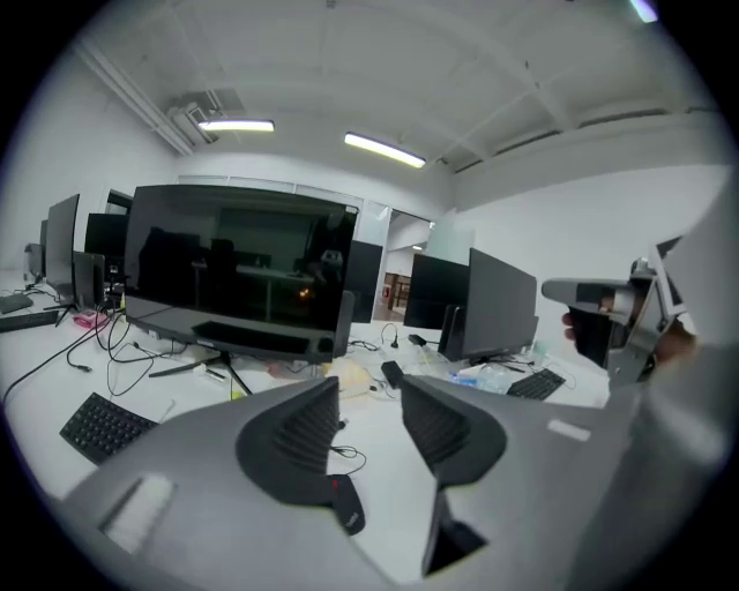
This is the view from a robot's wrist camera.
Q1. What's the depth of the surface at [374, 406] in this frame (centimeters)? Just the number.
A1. 40.0

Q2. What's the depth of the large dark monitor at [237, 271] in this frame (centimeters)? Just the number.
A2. 30.5

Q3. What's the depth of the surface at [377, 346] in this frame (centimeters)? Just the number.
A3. 75.8

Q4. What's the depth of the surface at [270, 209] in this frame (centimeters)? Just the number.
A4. 29.9

